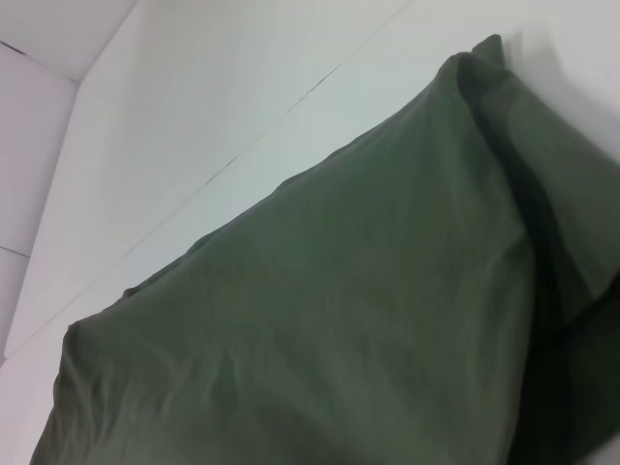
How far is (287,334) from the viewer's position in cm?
33.2

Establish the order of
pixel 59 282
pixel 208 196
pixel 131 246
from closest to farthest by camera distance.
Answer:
pixel 208 196 < pixel 131 246 < pixel 59 282

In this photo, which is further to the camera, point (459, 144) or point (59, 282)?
point (59, 282)

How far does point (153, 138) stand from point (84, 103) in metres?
0.471

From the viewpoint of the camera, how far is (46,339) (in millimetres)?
717

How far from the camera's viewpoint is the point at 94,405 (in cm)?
51.5

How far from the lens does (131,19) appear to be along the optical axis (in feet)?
3.317

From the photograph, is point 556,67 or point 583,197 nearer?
point 583,197

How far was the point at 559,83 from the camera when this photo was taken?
254 millimetres

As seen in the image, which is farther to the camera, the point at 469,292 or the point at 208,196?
the point at 208,196

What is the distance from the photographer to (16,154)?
1.039 metres

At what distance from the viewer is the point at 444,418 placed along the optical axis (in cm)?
23.1

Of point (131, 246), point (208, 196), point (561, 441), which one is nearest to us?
point (561, 441)

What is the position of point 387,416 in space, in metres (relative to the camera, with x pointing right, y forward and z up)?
(0.031, 0.253, -0.077)

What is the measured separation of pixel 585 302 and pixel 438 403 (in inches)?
2.72

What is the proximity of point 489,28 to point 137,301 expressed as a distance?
370 millimetres

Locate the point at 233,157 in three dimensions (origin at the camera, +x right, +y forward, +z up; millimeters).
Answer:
(-68, 488, 65)

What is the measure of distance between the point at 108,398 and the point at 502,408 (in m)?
0.377

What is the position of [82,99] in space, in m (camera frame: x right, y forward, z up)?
(-0.434, 1.105, 0.255)

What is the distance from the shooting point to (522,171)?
241 mm

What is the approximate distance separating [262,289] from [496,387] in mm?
184

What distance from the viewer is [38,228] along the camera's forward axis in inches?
40.25

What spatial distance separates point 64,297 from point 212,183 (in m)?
0.332
